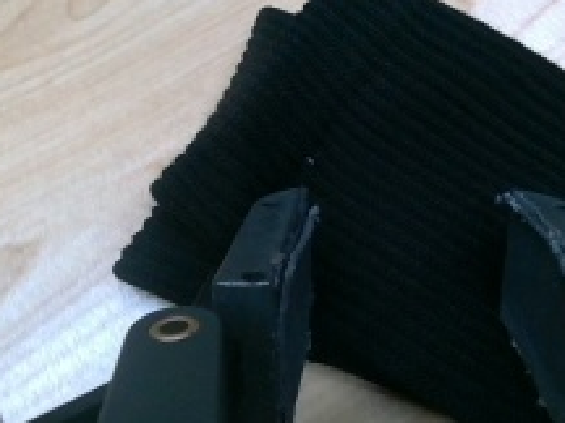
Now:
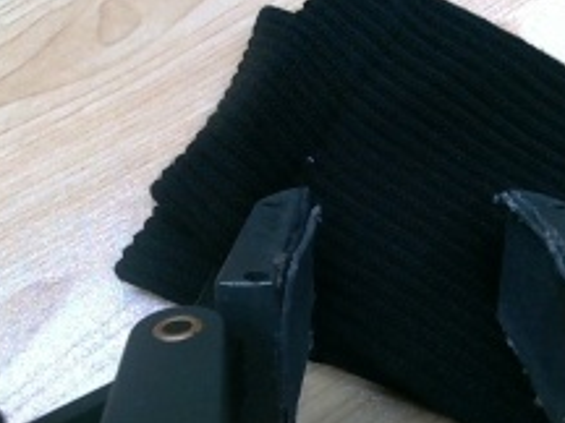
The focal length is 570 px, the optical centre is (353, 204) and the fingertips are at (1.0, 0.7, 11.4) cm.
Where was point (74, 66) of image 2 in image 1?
[44, 40]
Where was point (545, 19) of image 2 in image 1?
out of view
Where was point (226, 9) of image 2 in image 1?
out of view
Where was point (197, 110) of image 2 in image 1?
[164, 81]
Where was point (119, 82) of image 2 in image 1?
[88, 55]
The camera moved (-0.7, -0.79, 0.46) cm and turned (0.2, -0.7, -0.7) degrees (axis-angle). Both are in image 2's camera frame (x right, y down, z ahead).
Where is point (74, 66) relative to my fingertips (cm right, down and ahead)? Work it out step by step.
In image 1: (44, 40)
Lens distortion: small
With the camera's turn undone = (44, 40) rotated by (-0.2, 0.7, 0.7) degrees = (55, 40)
Shift in y = 40 - 66 = -26 px
Pixels from centre = 40 - 204 = -164 px
Depth = (focal length * move down - pixels from centre * move ahead) / shift = (570 * (-0.79) - (-164) * 0.46) / (-26) = (-450.3 - (-75.44)) / (-26) = -374.86 / (-26) = 14.4 cm
Right of the camera = (x - centre x) * depth / focal length = (74 - 353) * 14.4 / 570 = -7.0 cm
Down from the camera = (y - centre y) * depth / focal length = (66 - 204) * 14.4 / 570 = -3.5 cm
Offset = (right, down, depth) - fingertips = (-7.0, -3.5, 14.4) - (1.0, 0.7, 11.4) = (-8.0, -4.2, 3.0) cm
Is that point where the fingertips would close? no
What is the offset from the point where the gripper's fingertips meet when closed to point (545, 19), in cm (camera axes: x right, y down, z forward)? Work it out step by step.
In image 1: out of view, so can't triangulate
Depth ≈ 14.0 cm
Right of the camera = (x - centre x) * depth / focal length = (545 - 353) * 14.0 / 570 = 4.7 cm
Down from the camera = (y - centre y) * depth / focal length = (19 - 204) * 14.0 / 570 = -4.5 cm
Offset = (right, down, depth) - fingertips = (4.7, -4.5, 14.0) - (1.0, 0.7, 11.4) = (3.7, -5.2, 2.6) cm
Is that point where the fingertips would close? no
